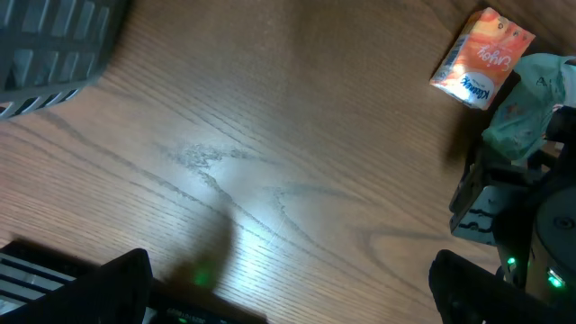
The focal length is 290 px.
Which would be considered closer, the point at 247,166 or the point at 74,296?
the point at 74,296

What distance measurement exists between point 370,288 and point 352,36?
28.8 centimetres

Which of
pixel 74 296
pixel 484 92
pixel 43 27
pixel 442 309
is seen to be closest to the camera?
pixel 74 296

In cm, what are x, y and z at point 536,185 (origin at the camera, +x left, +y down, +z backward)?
(-17.1, 1.6, -20.1)

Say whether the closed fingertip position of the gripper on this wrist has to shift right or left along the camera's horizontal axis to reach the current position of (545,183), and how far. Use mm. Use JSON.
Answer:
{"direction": "right", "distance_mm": 172}

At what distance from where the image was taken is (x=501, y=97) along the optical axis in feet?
0.967

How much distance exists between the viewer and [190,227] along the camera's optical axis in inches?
12.88

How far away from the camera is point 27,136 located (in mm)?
294

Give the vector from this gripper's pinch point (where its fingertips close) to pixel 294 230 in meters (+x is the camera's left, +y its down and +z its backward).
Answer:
(-0.007, 0.044, -0.236)

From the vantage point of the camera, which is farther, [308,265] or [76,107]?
[308,265]

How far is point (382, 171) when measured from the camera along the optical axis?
0.314 metres

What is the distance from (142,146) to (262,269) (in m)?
0.192

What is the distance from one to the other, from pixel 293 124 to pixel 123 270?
0.233 meters

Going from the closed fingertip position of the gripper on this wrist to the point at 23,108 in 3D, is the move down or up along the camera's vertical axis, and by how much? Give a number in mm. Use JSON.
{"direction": "up", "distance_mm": 69}

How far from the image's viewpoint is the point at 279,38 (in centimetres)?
27.4

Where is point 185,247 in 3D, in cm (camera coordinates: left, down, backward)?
(11.9, 9.8, -33.4)

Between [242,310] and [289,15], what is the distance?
0.338 meters

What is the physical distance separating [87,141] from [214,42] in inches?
6.54

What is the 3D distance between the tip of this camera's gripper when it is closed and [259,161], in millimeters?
217

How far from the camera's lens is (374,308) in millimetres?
365

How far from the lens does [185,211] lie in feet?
1.054

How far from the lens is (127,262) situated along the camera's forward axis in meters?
0.083

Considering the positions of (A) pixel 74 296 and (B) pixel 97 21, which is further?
(B) pixel 97 21

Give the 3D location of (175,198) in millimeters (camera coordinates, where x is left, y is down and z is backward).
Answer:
(125, 39, -317)

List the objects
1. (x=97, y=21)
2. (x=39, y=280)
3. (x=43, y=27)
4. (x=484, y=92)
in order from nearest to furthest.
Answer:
1. (x=43, y=27)
2. (x=97, y=21)
3. (x=484, y=92)
4. (x=39, y=280)

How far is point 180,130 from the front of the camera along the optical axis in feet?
0.972

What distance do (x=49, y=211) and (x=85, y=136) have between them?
10.0 cm
